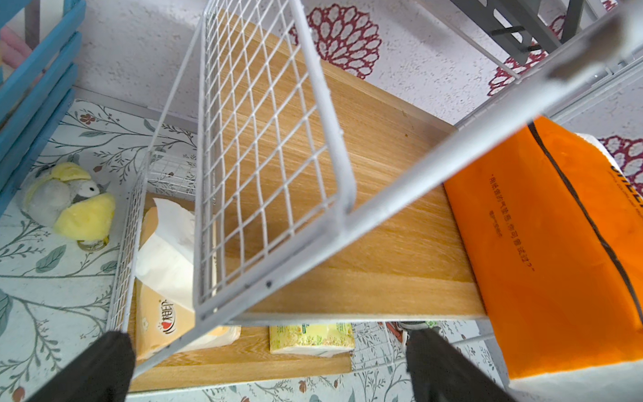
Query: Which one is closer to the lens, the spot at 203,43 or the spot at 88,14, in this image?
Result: the spot at 203,43
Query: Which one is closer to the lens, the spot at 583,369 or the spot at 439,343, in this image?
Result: the spot at 439,343
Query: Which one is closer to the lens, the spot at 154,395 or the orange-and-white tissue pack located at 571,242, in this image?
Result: the orange-and-white tissue pack located at 571,242
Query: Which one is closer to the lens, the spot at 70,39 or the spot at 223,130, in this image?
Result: the spot at 223,130
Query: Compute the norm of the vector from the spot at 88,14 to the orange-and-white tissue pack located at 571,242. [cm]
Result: 48.2 centimeters
